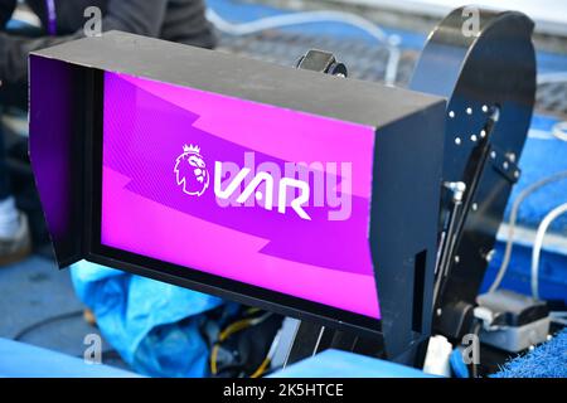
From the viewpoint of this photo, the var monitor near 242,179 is 232.3 centimetres away.
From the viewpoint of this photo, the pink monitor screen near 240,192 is 233.7 centimetres away.
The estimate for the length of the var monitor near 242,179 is 63.4 centimetres.
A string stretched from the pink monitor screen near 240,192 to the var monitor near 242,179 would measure 2.4 centimetres.
